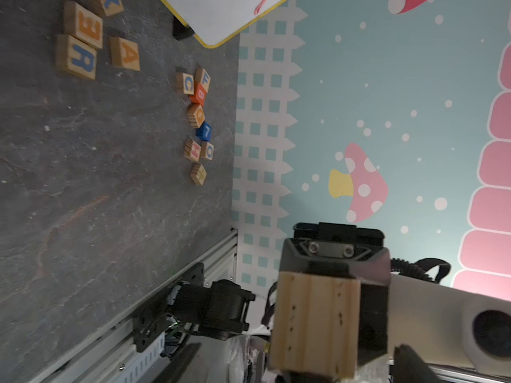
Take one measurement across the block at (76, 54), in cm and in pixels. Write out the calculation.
Real span ≈ 3.2 cm
Edge pixels: (69, 72), (82, 42)
Span in pixels = √((82 - 69)² + (72 - 42)²) = 33 px
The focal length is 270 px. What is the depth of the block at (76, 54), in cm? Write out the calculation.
Depth = focal length · real span / span in pixels = 270 · 3.2 / 33 = 26.2 cm
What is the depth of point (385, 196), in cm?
71.4
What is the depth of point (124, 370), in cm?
40.8
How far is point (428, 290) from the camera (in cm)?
16.2
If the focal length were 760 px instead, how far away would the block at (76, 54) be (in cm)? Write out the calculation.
Depth = focal length · real span / span in pixels = 760 · 3.2 / 33 = 73.7 cm
